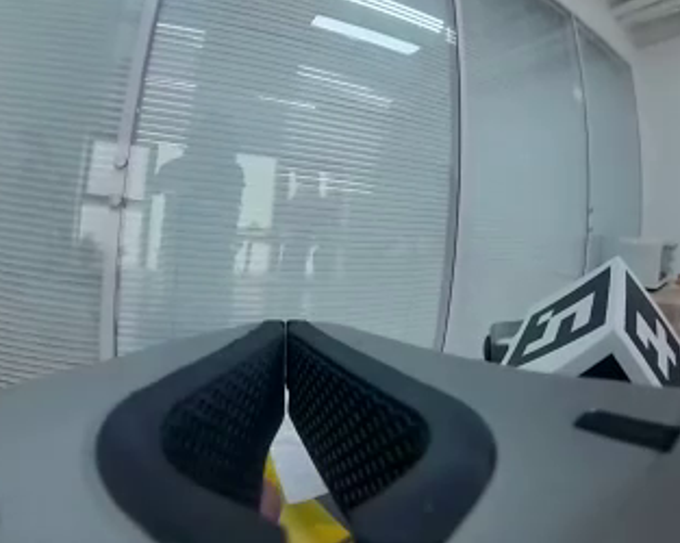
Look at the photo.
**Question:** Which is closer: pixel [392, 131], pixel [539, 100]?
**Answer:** pixel [392, 131]

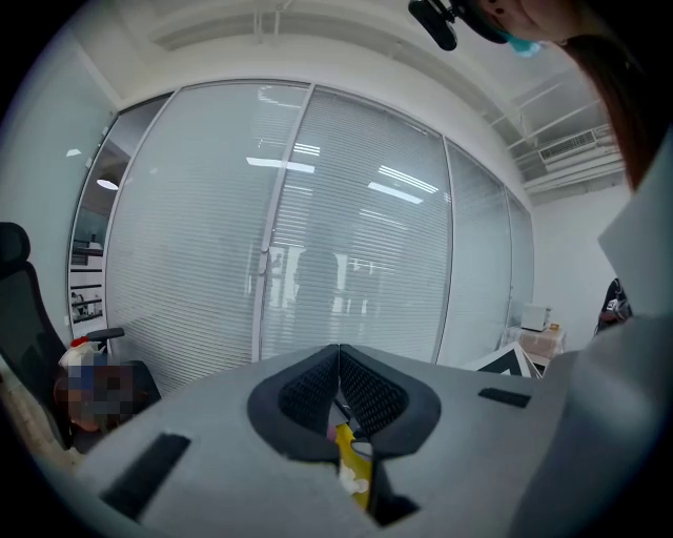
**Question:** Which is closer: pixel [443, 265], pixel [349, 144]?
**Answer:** pixel [349, 144]

